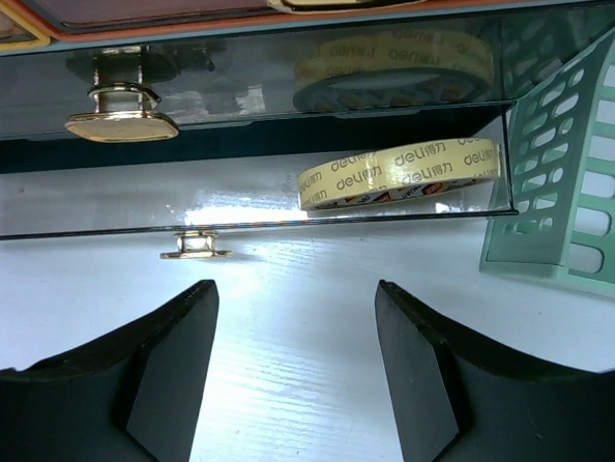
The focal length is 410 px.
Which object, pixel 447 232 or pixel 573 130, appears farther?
pixel 447 232

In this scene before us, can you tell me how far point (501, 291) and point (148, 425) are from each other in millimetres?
237

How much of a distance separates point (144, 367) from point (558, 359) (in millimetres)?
265

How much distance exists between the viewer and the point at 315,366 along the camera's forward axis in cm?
26.5

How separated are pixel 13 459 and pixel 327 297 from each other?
22.4 cm

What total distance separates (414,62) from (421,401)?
0.111 meters

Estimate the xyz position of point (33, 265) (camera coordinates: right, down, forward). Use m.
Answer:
(-0.192, 0.024, 0.278)

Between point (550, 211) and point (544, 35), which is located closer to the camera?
point (544, 35)

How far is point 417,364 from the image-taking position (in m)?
0.094

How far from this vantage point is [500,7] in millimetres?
109

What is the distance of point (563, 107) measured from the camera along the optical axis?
0.216m

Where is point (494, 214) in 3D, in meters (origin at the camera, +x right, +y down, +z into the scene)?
(0.105, -0.009, 0.231)

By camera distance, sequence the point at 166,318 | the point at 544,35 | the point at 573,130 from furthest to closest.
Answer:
the point at 573,130
the point at 544,35
the point at 166,318

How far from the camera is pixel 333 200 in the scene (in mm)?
196

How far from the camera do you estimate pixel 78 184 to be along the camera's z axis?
0.913 ft

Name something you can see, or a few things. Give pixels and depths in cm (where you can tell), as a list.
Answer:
- small gold drawer knob (197, 253): 24.0 cm
- clear see-through bottom drawer (103, 203)

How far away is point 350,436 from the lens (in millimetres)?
261

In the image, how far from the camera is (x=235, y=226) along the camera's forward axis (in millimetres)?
264
